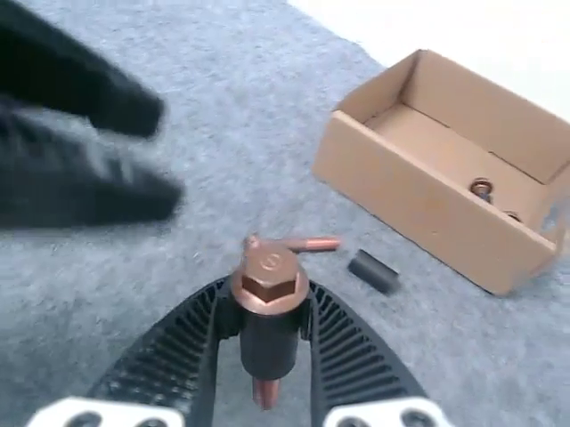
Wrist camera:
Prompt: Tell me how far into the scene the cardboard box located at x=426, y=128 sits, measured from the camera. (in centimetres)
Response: 44.0

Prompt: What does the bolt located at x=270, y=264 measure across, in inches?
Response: 0.6

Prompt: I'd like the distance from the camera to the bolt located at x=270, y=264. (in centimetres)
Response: 11.6

